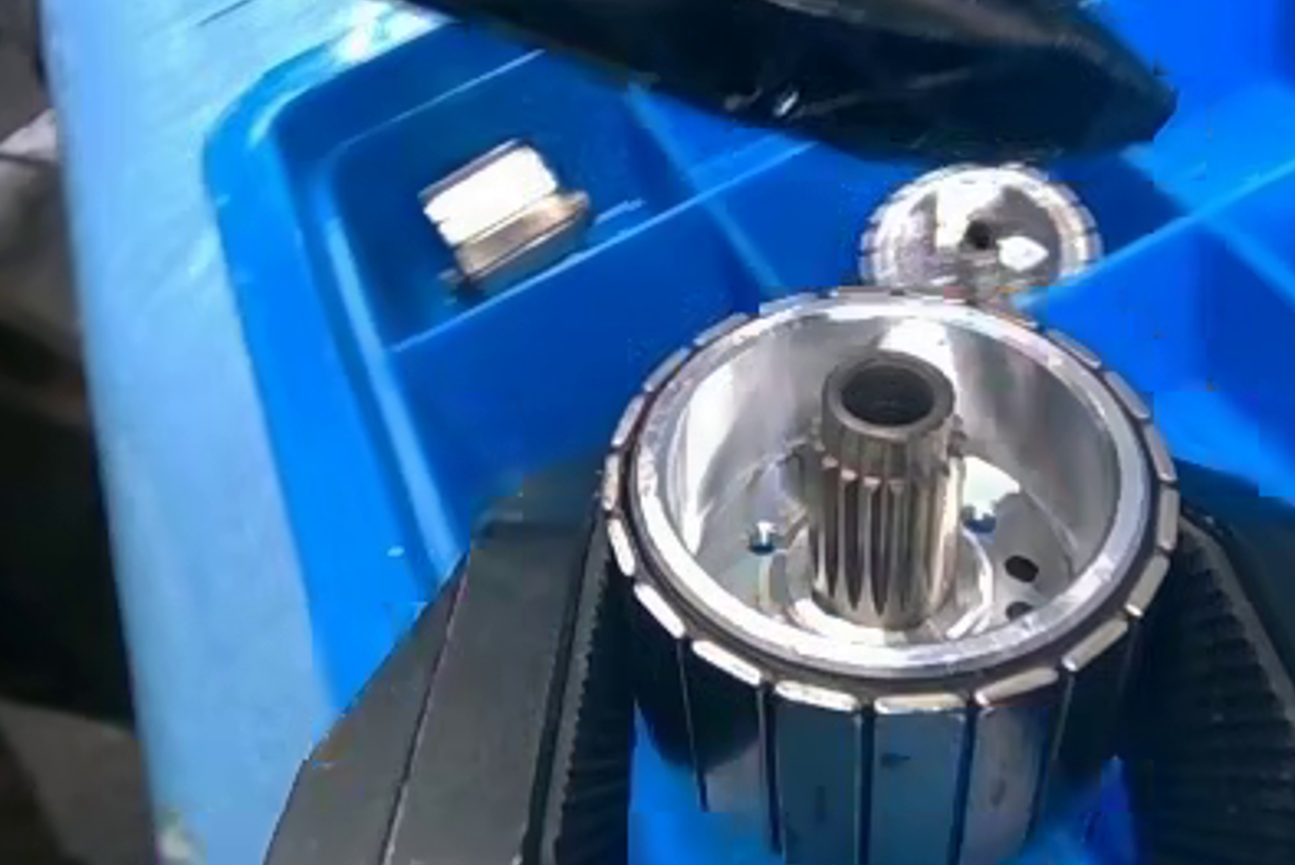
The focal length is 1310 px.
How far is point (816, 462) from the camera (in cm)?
8.4
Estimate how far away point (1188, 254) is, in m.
0.180
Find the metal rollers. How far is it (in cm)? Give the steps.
Location: (885, 577)
Endpoints: (785, 852), (951, 305)
Size in pixels = sqrt((951 - 785)^2 + (852 - 305)^2) = 572 px
True size: about 3.9 cm
Distance from the camera = focal length * true size / size in pixels = 1310 * 3.9 / 572 = 8.9 cm
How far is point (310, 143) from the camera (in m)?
0.203
